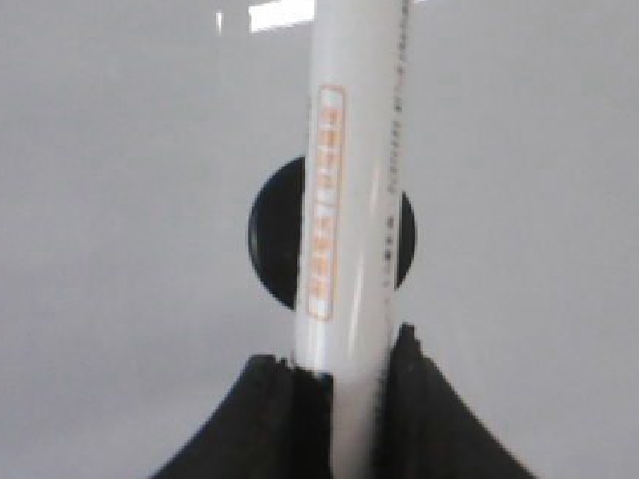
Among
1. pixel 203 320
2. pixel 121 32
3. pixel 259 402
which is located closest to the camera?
pixel 259 402

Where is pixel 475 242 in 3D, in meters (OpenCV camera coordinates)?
(0.062, 0.001, 0.288)

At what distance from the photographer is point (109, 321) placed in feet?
0.883

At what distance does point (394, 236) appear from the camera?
11.1 cm

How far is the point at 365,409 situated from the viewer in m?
0.107

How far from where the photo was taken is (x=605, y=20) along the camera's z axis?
27.9cm

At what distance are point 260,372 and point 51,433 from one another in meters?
0.193

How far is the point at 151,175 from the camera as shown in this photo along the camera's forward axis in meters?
0.262

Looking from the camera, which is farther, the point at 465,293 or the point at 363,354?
the point at 465,293

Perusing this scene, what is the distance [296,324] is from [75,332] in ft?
0.582

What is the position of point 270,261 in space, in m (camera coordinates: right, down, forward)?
(-0.008, 0.004, 0.122)

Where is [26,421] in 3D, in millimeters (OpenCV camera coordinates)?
(-106, 66, 271)

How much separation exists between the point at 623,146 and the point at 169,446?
0.700 feet

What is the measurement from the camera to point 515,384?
0.304 meters

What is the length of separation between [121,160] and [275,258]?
0.153 m

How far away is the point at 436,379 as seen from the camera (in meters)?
0.105

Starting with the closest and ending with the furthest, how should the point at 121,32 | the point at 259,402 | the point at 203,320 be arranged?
1. the point at 259,402
2. the point at 121,32
3. the point at 203,320

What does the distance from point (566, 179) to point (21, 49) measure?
205 mm

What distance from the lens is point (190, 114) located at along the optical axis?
10.23 inches

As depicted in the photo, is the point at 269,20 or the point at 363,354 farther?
the point at 269,20

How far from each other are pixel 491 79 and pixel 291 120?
7.8 centimetres

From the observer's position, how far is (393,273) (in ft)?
0.363
